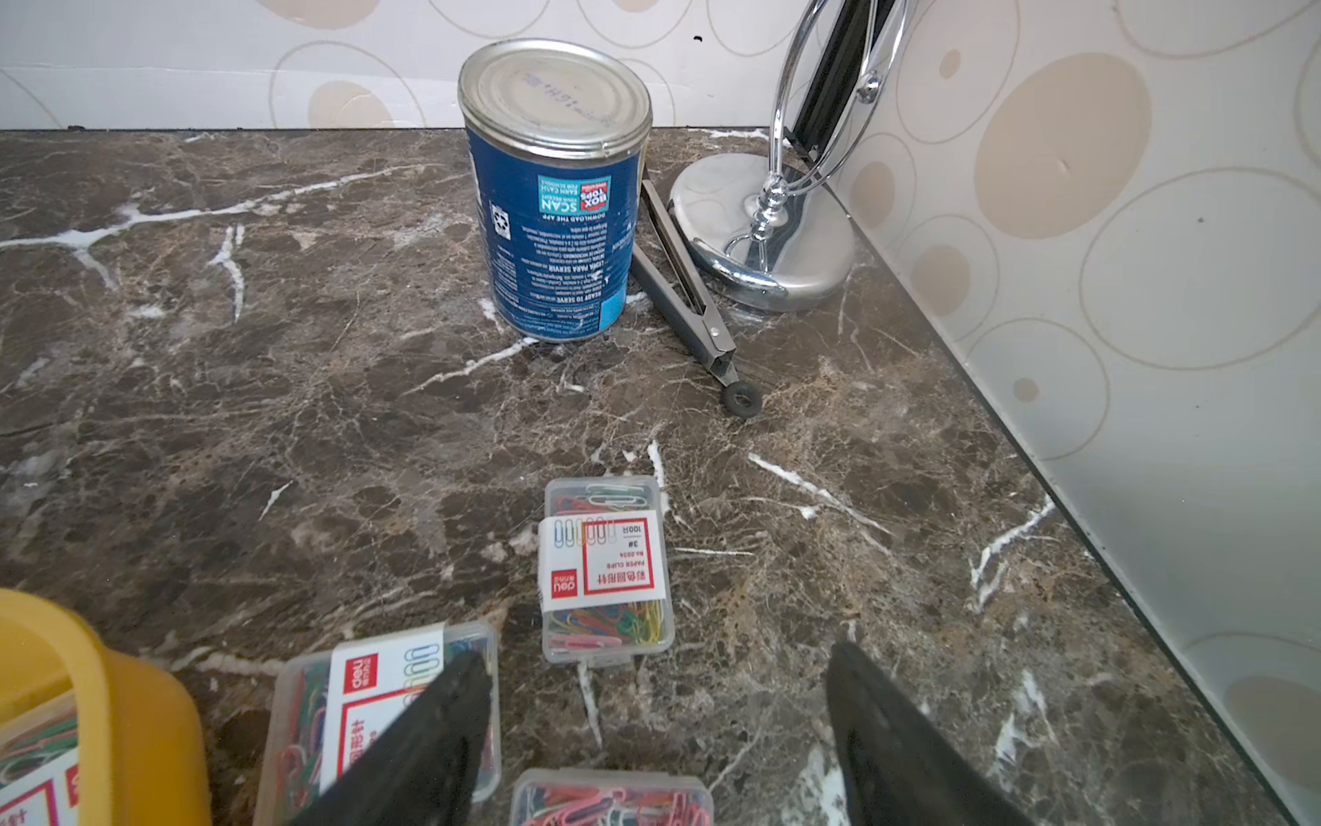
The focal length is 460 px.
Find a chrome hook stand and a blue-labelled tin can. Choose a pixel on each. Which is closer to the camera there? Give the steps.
Chrome hook stand: at (768, 230), depth: about 33.1 cm
Blue-labelled tin can: at (552, 101), depth: about 20.0 cm
Compare the depths: 20.0 < 33.1
Closer to the camera: blue-labelled tin can
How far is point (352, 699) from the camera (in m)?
0.154
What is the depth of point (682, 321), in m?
0.280
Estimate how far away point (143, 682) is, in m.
0.130
